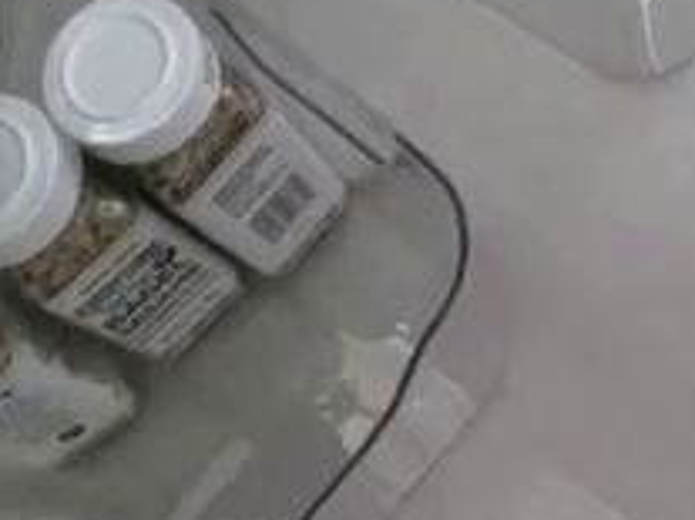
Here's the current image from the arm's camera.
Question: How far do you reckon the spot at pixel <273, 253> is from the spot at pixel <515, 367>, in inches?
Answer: 3.6 inches

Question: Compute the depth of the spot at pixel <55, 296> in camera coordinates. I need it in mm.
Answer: 333 millimeters

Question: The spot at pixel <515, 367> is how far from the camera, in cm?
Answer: 36.8 centimeters

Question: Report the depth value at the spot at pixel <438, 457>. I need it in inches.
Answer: 14.5 inches

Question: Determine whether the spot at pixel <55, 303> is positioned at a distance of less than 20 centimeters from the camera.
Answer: nope

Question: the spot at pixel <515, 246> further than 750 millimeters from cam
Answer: nope

